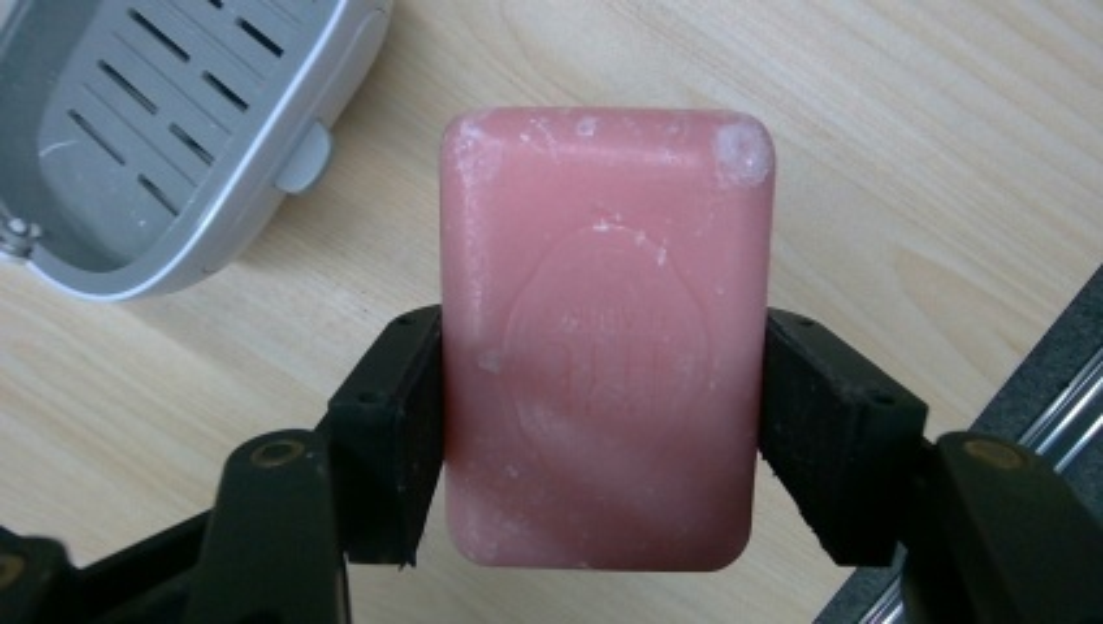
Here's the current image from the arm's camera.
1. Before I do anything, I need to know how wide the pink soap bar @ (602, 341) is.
4.9 cm
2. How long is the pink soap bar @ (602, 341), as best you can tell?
7.0 cm
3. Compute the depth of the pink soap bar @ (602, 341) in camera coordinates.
8.4 cm
